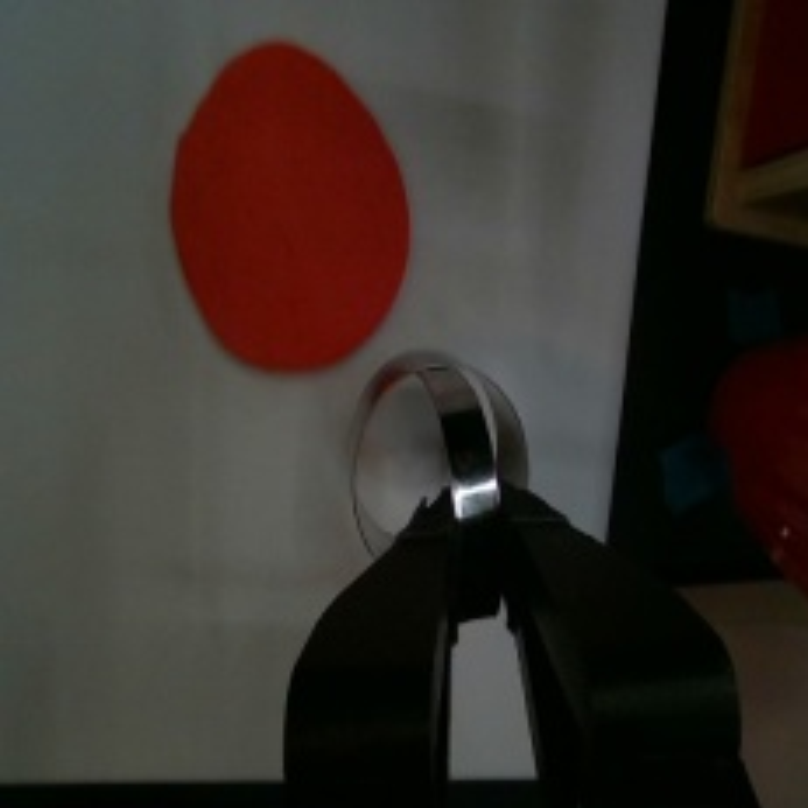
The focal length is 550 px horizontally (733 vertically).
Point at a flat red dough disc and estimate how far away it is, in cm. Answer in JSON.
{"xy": [292, 204], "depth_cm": 22.0}
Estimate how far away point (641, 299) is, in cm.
24.6
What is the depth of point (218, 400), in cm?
22.6
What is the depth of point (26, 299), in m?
0.21
